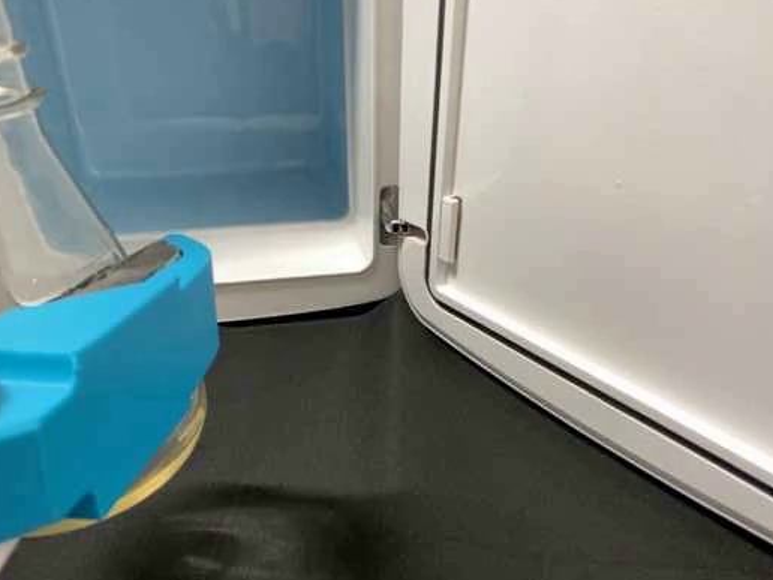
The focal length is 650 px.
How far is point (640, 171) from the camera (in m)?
0.227
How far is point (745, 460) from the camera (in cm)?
21.4
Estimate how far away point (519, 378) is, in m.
0.304
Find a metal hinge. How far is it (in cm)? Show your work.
Pixel: (394, 230)
Opposite edges: (391, 186), (403, 237)
Span in pixels = √((403 − 391)² + (237 − 186)²) = 52 px
Actual span ≈ 3.0 cm
Depth = focal length × actual span ÷ span in pixels = 650 × 3.0 ÷ 52 = 37.5 cm
